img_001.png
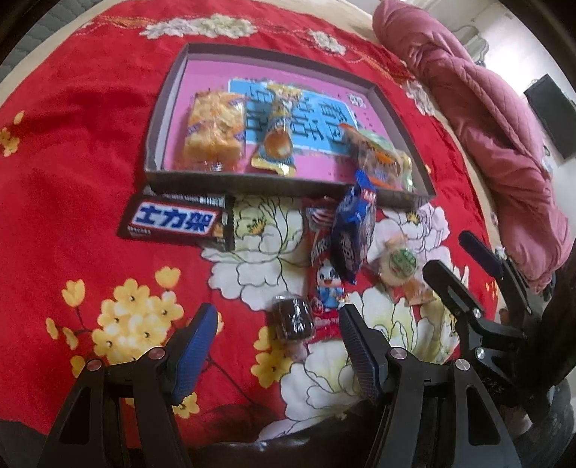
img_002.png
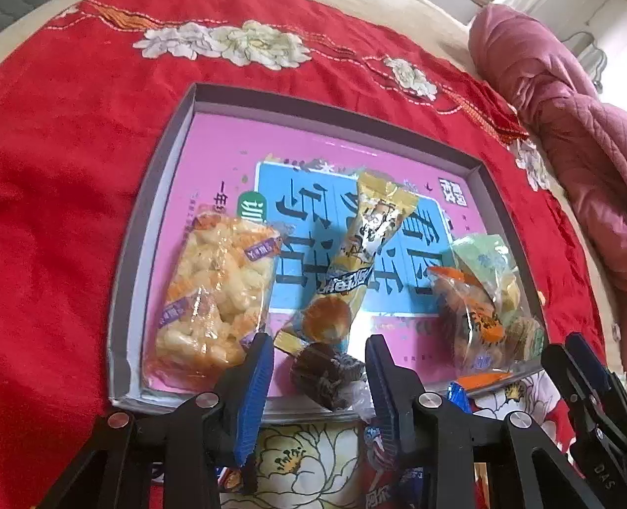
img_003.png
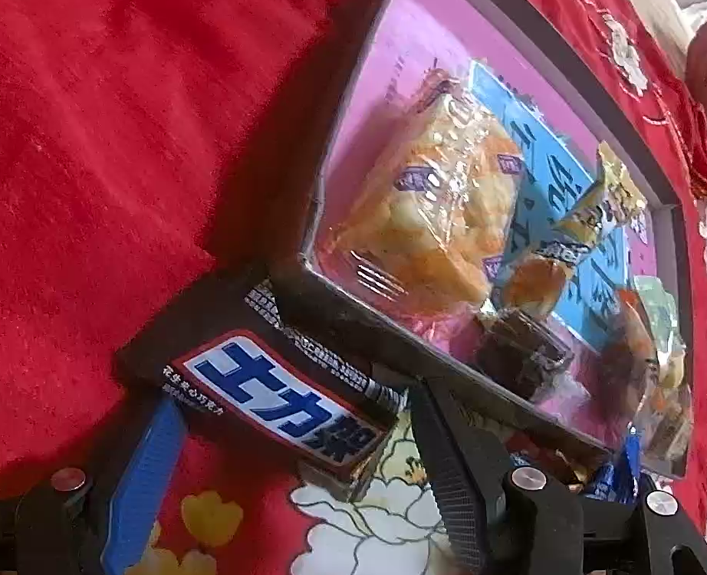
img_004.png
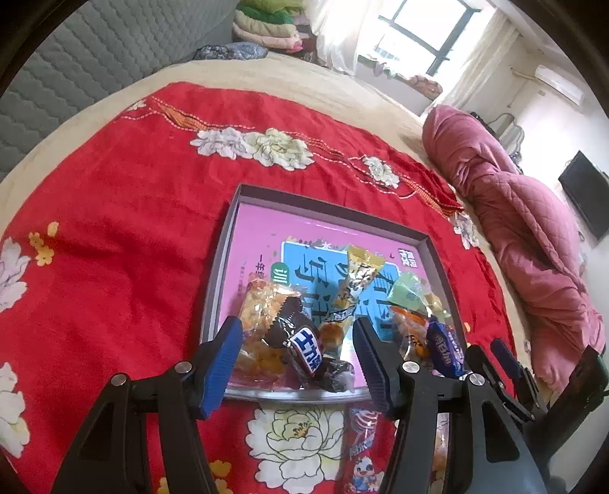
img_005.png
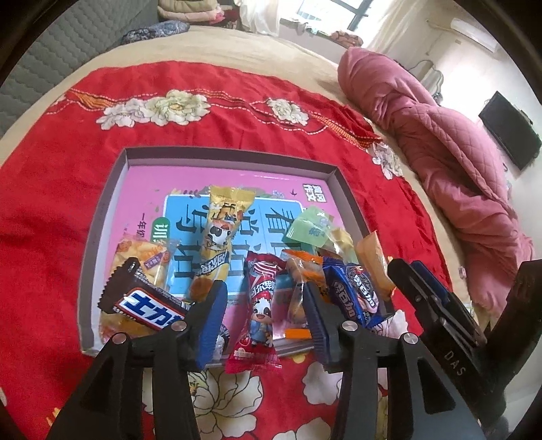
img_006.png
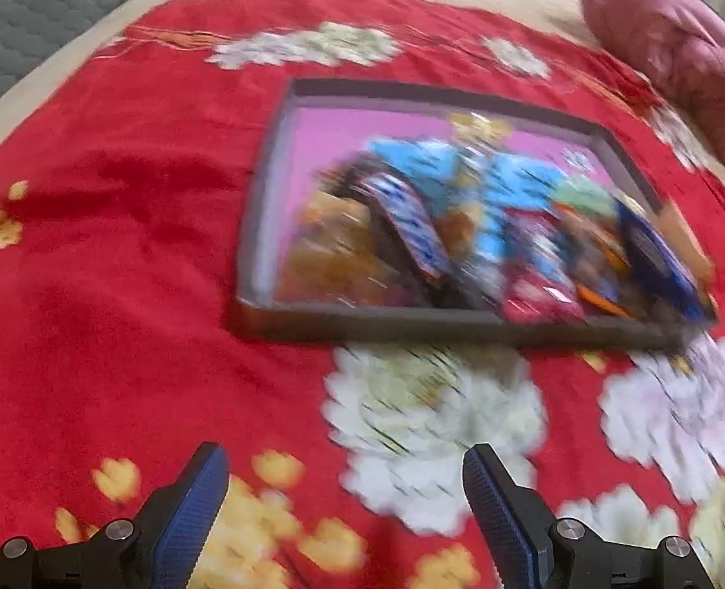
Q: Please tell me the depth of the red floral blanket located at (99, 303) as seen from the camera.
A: 17.1 cm
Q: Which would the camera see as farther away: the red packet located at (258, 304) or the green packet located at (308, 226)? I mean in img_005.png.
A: the green packet
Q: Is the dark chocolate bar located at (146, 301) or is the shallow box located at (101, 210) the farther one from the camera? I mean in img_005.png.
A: the shallow box
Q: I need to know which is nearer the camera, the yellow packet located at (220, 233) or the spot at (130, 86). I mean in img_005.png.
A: the yellow packet located at (220, 233)
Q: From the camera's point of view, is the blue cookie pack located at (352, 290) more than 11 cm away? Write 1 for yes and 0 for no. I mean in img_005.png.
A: 1
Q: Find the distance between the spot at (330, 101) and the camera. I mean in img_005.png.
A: 46.1 cm
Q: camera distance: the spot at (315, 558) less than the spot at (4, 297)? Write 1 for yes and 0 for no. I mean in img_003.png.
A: 0
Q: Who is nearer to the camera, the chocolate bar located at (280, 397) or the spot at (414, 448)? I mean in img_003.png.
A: the chocolate bar located at (280, 397)
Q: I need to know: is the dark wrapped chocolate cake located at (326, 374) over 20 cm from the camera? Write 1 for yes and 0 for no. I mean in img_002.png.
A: 0
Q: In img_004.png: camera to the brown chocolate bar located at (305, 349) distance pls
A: 14.5 cm
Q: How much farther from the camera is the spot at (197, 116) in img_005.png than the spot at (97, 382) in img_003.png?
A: 20.0 cm
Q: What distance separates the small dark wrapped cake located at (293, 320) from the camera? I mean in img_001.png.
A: 13.9 cm
